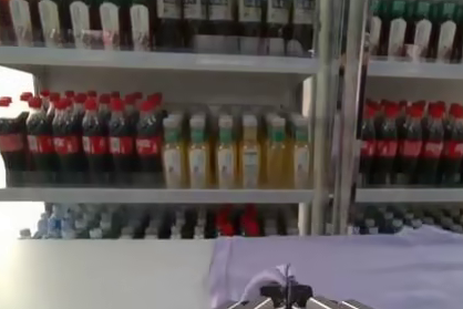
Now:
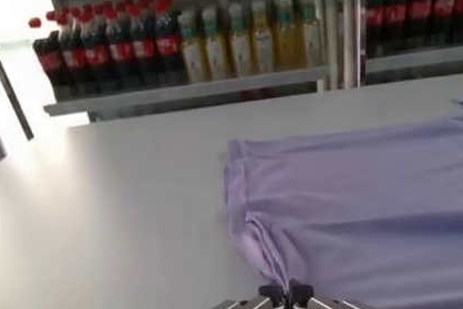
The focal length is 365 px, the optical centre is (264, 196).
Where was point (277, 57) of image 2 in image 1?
[263, 173]
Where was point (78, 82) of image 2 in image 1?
[38, 169]
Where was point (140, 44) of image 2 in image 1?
[116, 141]
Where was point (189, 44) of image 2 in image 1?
[171, 148]
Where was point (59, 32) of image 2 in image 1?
[29, 114]
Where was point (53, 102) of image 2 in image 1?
[3, 187]
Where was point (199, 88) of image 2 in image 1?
[176, 194]
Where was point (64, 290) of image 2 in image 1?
out of view
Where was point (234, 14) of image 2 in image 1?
[223, 126]
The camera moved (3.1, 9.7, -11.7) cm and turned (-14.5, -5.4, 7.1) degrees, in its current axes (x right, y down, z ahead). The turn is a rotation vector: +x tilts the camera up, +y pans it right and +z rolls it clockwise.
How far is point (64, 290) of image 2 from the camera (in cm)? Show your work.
In image 1: out of view, so can't triangulate
Depth ≈ 29.1 cm
